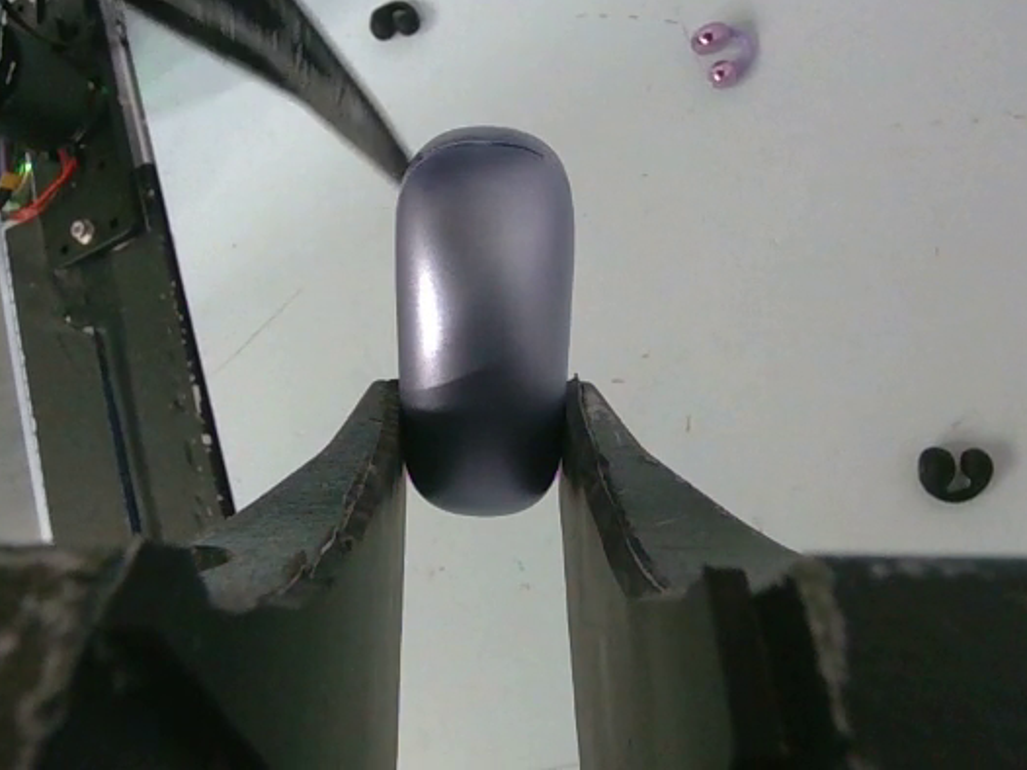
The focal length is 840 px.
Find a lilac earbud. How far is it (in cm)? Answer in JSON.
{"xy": [719, 36], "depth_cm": 38.7}
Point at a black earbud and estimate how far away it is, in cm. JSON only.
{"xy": [938, 466], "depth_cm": 33.1}
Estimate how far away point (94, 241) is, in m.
0.506
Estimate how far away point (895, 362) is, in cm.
35.1
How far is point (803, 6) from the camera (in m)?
0.387
